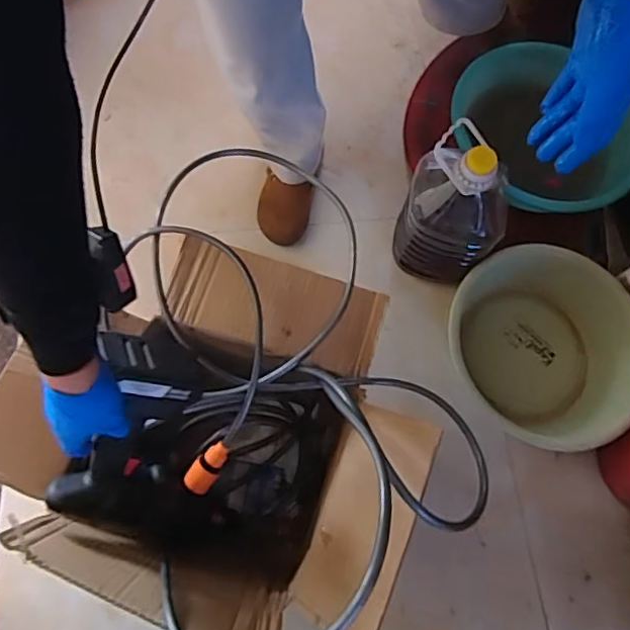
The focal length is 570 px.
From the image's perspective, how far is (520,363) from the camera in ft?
3.274

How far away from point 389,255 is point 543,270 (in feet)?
0.885

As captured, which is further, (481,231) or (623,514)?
(623,514)

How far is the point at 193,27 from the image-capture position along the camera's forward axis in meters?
1.023

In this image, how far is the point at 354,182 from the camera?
1080mm

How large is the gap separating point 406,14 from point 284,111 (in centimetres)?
58.9

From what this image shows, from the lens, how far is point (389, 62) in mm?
1146

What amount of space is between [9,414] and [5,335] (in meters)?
0.351

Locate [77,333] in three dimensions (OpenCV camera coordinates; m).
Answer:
(-0.181, 0.007, 0.444)

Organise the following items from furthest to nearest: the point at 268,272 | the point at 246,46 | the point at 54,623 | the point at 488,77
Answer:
the point at 488,77
the point at 54,623
the point at 268,272
the point at 246,46

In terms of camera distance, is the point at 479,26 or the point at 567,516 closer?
the point at 567,516

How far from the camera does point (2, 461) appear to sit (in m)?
0.684

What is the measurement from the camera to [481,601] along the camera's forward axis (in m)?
0.925

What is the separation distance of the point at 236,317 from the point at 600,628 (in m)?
0.696

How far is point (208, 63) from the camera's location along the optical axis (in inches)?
41.43

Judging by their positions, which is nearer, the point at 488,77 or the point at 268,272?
the point at 268,272

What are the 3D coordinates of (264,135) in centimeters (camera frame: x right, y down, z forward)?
(-8.1, -29.8, 87.8)

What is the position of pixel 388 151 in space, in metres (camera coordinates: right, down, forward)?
(0.149, -0.340, 1.101)

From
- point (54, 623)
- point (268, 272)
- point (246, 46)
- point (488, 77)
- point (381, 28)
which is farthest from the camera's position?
point (381, 28)

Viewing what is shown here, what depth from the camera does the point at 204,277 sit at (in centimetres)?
77.2

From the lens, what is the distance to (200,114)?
42.26 inches

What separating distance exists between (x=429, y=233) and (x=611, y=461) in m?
0.454

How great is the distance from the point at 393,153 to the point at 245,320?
1.753 feet
